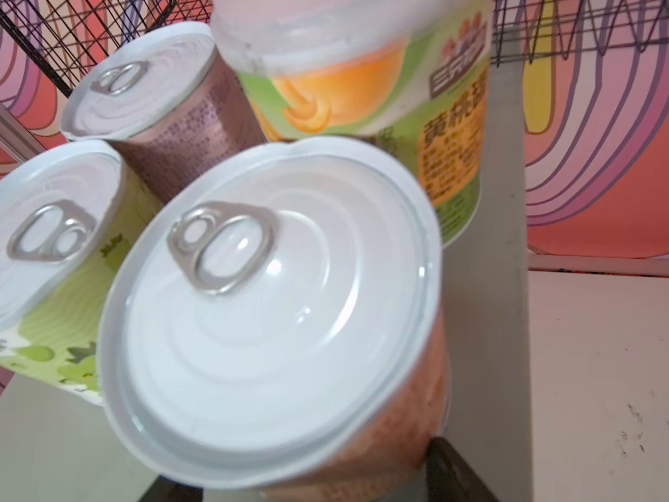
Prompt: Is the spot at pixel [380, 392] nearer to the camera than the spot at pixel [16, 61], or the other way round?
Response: The spot at pixel [380, 392].

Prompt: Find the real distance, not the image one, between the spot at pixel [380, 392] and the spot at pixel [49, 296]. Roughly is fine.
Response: 9 centimetres.

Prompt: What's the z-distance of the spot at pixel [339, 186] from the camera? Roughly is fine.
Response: 8 centimetres.

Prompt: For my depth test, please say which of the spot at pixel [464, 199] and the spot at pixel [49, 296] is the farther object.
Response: The spot at pixel [464, 199].

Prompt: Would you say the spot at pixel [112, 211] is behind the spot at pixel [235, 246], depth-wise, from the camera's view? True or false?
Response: True.

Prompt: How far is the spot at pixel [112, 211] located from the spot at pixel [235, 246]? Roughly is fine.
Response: 5 centimetres.

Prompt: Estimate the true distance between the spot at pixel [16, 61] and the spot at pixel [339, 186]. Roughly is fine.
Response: 63 centimetres.

